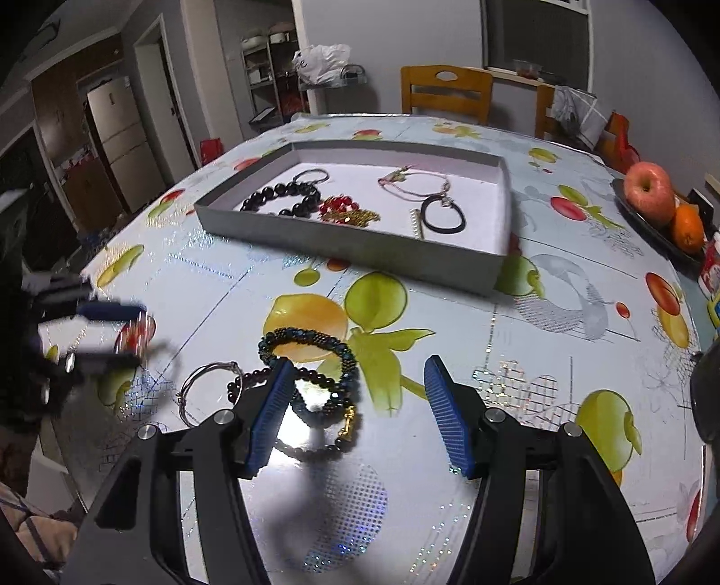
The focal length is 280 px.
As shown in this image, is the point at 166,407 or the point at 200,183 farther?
the point at 200,183

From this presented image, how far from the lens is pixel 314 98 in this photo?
4.187 feet

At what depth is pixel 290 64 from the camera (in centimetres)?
182.0

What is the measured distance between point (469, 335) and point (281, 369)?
0.362ft

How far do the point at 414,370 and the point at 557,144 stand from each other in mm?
607

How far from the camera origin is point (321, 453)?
11.8 cm

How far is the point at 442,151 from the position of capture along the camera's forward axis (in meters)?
0.284

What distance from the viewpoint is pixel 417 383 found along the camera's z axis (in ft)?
0.458

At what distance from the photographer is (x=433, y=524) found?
0.088 metres

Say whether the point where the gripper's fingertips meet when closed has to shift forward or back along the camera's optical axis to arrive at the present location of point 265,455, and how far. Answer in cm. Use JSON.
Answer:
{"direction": "back", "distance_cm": 5.4}

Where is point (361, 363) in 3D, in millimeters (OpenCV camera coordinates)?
(2, 38, 152)

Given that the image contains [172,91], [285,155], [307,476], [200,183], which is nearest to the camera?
[307,476]

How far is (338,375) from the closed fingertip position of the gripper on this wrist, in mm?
23

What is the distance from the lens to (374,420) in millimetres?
128

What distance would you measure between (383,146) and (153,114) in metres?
3.425

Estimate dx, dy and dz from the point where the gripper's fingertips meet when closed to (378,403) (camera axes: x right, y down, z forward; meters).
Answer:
(0.010, 0.019, 0.005)

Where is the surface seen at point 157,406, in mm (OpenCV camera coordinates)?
(-131, 73, 136)

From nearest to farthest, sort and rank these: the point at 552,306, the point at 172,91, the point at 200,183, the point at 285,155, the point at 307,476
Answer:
1. the point at 307,476
2. the point at 552,306
3. the point at 285,155
4. the point at 200,183
5. the point at 172,91

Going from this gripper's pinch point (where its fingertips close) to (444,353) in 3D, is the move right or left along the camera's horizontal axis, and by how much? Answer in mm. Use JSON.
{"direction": "right", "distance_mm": 49}

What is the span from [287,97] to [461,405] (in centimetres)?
277.3

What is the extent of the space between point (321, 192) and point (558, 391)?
0.272 metres

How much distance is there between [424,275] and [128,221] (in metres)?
3.441

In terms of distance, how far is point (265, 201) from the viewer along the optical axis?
0.295 m

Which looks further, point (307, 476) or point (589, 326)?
point (589, 326)

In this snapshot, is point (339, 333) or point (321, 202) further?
point (321, 202)

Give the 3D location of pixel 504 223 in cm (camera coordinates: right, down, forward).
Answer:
(11.3, -5.5, 18.5)

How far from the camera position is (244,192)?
0.309m
